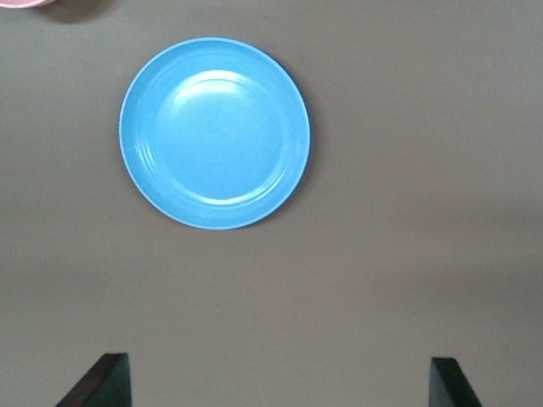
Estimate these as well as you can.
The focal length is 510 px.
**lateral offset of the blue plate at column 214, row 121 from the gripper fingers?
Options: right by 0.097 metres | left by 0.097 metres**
left by 0.097 metres

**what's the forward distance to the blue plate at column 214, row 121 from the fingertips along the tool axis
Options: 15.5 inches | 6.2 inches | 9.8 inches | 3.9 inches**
15.5 inches

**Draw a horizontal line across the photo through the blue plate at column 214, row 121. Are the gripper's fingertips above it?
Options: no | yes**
no

